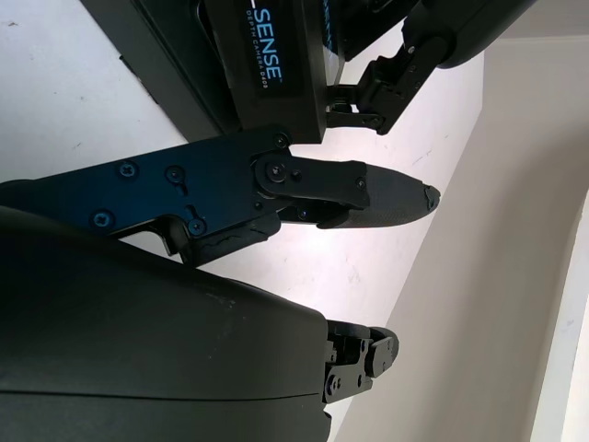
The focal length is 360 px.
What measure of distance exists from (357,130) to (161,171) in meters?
0.333

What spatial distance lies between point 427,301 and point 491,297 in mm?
136

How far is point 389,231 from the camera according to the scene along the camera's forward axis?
0.535 metres

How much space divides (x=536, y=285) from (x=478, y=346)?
0.184m

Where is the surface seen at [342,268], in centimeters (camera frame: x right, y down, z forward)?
(5.0, 5.7, 44.7)

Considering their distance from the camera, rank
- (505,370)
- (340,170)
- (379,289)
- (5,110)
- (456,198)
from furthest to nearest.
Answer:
(456,198) → (505,370) → (379,289) → (5,110) → (340,170)

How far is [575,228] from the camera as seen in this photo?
675 mm

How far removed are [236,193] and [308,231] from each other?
0.283 m

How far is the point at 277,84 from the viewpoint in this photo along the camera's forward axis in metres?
0.173

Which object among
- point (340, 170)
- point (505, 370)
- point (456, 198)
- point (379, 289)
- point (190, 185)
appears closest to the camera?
point (190, 185)

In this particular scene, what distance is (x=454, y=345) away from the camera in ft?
2.514

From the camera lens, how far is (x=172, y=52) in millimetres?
164

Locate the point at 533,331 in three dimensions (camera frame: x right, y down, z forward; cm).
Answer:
(47.8, 22.7, 74.1)

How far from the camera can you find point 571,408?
2.164 ft

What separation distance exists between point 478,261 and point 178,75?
2.671 feet

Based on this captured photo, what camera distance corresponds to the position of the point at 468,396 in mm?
724

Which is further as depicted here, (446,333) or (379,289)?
(446,333)

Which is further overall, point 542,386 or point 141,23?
point 542,386

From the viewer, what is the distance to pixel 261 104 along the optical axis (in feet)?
0.600

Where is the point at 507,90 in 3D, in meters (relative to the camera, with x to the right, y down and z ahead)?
(0.555, -0.355, 0.969)

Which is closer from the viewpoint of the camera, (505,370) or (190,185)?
(190,185)

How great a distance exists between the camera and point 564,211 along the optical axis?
81.5cm

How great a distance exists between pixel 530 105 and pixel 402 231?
2.118ft
